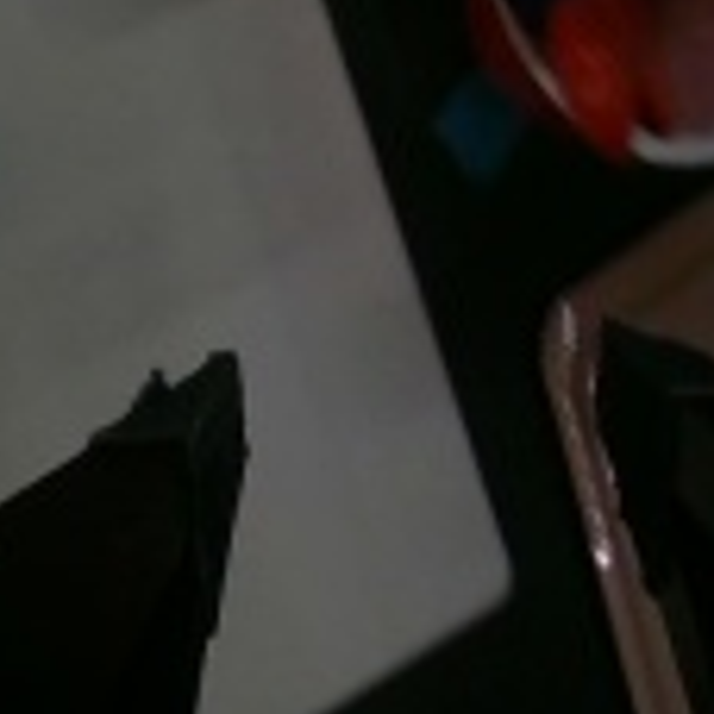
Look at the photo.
viewer distance to pixel column 335, row 441 ... 34.6 cm
pixel column 9, row 397 distance from pixel column 454, row 579 ... 16.1 cm
pixel column 454, row 579 camera depth ... 35.5 cm
sensor-to-pixel column 591, row 591 distance ... 36.2 cm
